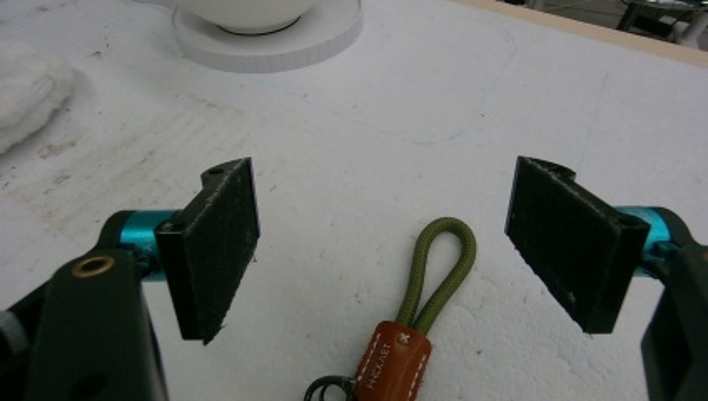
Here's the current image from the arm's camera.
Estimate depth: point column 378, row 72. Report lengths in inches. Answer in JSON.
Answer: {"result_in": 11}
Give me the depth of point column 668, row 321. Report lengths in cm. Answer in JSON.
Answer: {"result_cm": 7}
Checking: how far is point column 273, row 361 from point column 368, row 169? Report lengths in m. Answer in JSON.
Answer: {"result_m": 0.12}
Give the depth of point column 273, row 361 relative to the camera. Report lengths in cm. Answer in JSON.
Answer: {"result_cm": 15}
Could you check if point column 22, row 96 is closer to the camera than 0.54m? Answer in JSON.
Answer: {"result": true}
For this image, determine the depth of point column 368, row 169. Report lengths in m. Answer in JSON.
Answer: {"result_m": 0.22}
